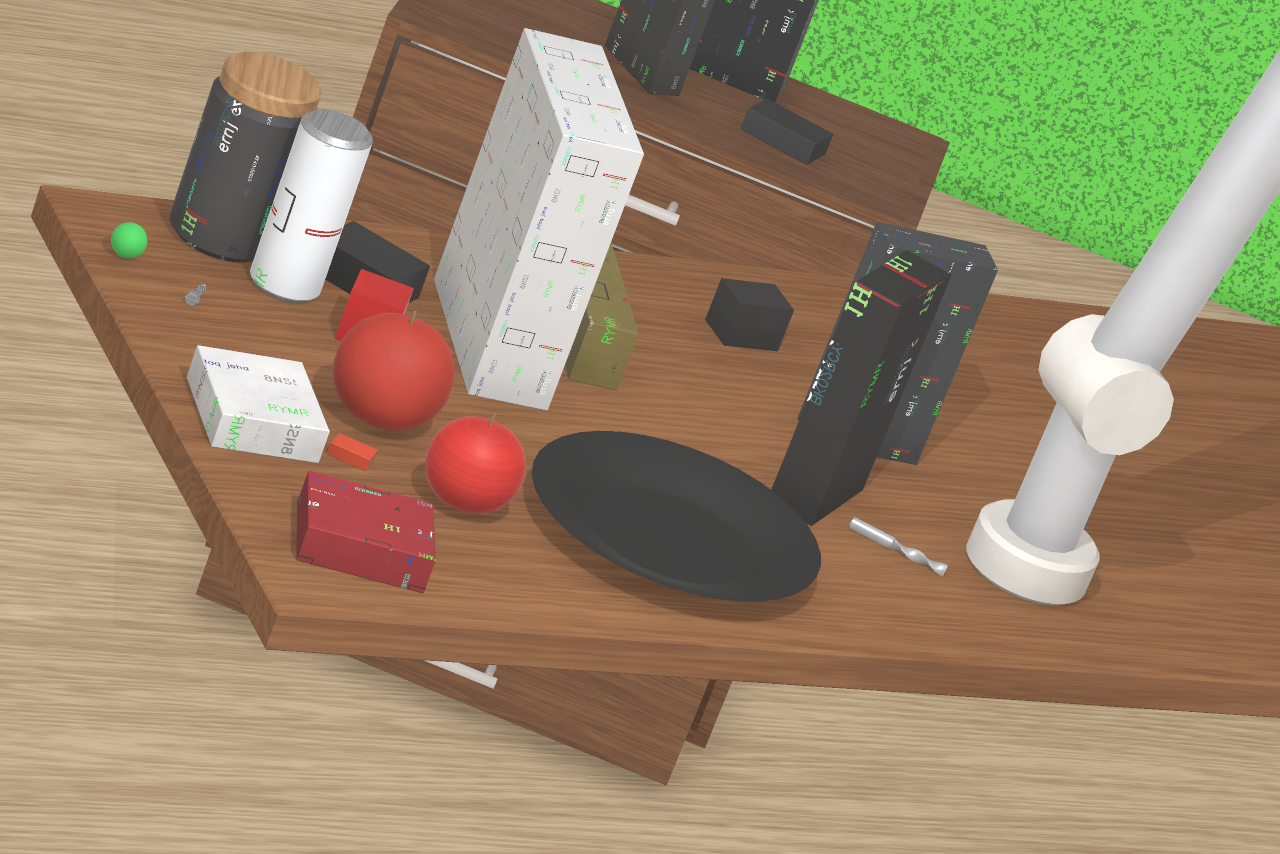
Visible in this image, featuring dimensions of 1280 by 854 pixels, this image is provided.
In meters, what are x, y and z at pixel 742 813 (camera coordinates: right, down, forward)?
(0.102, 0.385, 4.925)

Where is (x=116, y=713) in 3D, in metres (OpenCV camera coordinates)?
(-0.498, 0.272, 4.698)

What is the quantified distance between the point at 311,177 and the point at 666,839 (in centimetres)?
148.8

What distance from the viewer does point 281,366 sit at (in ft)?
11.116

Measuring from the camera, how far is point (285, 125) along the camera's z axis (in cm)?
350.9

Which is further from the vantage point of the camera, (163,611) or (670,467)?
(163,611)

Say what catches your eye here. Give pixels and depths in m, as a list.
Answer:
- box (537, 219): 3.442 m

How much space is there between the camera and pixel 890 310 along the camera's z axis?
3430 mm

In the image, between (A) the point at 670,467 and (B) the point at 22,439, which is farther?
(B) the point at 22,439

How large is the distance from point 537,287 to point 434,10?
4.512 ft

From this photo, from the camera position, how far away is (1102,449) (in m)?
3.467

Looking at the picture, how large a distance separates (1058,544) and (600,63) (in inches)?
18.70

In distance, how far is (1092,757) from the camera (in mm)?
5267

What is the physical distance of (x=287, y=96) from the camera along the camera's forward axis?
3.506 meters

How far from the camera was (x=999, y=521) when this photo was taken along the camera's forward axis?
139.08 inches

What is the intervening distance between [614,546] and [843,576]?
7.15 inches

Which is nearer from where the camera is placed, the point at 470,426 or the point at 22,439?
the point at 470,426

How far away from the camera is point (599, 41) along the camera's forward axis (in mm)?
4875
